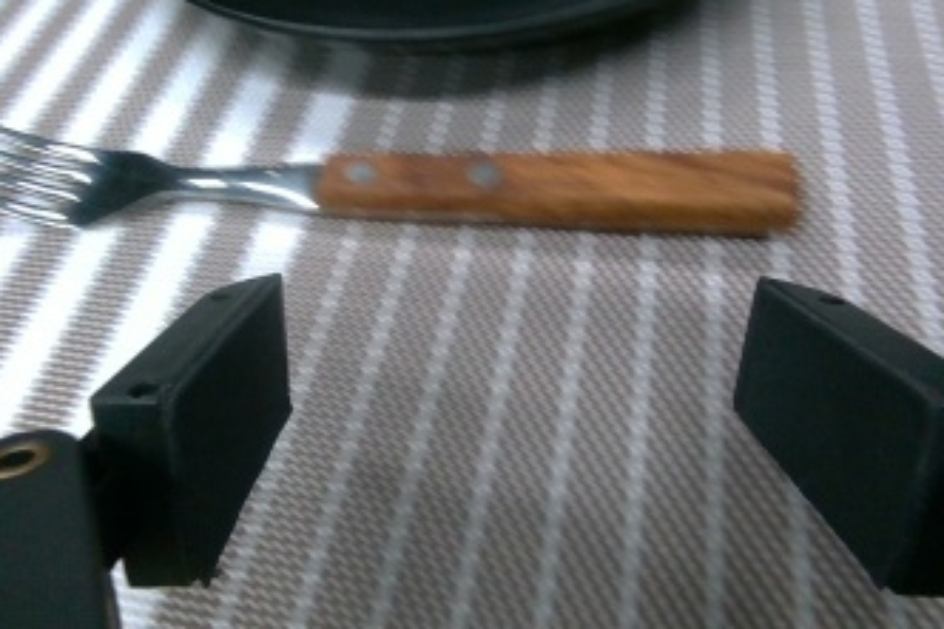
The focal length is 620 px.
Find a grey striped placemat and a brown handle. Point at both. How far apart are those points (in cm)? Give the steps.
Grey striped placemat: pixel (521, 479), depth ≈ 10.8 cm
Brown handle: pixel (726, 194), depth ≈ 12.0 cm
Difference in the image plane ≈ 6.6 cm
Depth difference = 12.0 − 10.8 = 1.2 cm
Distance = √(difference in the image plane² + depth difference²) = √(6.6² + 1.2²) = 6.7 cm
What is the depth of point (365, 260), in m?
0.14
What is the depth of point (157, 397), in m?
0.06
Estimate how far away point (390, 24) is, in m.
0.13
